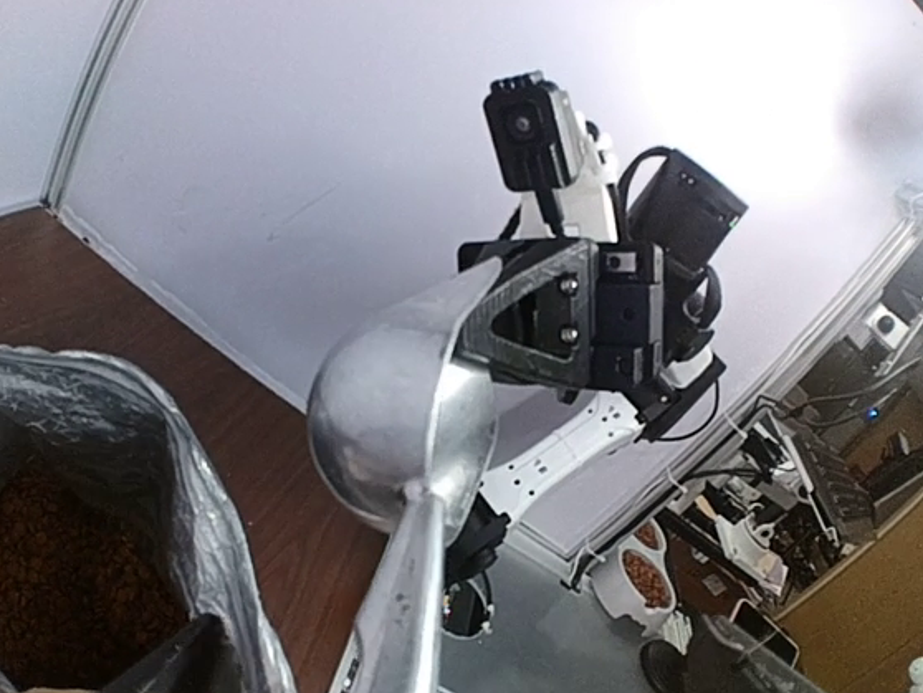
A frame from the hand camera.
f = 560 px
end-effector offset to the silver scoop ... Left 13 millimeters, up 12 millimeters and forward 39 millimeters
